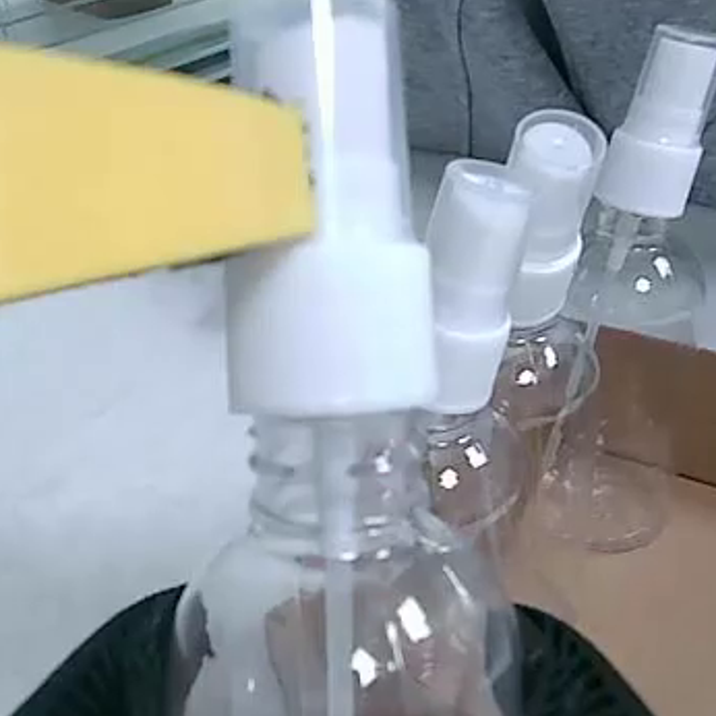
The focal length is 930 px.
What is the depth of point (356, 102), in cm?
9.5
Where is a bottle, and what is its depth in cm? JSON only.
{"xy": [603, 493], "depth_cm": 31.9}
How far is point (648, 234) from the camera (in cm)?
25.1
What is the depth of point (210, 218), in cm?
8.7
